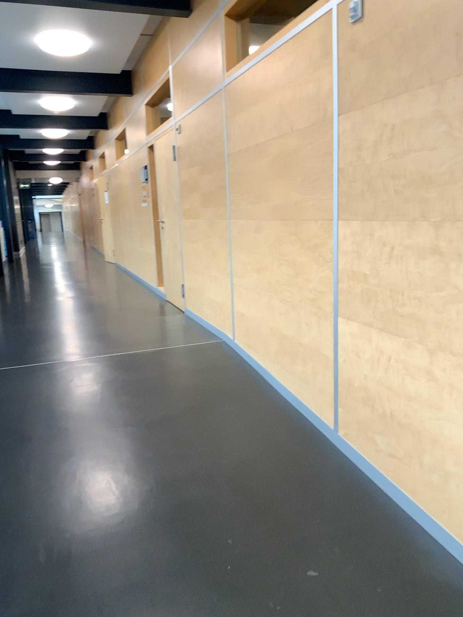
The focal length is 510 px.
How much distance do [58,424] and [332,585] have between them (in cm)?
186

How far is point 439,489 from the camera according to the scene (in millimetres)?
2045

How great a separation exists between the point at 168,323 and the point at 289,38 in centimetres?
284

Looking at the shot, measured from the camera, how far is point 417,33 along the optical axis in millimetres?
1930

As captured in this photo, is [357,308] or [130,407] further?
[130,407]

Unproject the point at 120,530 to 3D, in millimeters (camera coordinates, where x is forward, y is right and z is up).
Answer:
(2143, -460, -957)

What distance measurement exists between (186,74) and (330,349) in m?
3.01

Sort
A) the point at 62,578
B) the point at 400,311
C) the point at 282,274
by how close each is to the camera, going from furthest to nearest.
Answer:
1. the point at 282,274
2. the point at 400,311
3. the point at 62,578

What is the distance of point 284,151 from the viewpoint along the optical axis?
3.03 m

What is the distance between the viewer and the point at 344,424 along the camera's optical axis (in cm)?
273

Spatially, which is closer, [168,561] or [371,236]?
[168,561]

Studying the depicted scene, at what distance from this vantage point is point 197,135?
4.61m

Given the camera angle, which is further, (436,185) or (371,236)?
(371,236)

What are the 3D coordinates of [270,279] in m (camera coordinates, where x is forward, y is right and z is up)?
(3.41, 0.26, 0.15)

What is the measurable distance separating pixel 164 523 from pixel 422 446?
113 cm

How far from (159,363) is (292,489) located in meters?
1.86

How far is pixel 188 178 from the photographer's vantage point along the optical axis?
4.89 m

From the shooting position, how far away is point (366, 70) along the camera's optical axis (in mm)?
2232

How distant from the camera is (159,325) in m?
4.94

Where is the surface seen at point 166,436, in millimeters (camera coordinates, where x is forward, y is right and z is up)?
(2912, -364, -765)

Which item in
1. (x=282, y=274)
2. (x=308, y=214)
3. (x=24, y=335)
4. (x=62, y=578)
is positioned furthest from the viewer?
(x=24, y=335)

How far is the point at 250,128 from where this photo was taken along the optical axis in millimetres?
3496

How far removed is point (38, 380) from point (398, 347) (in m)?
2.59
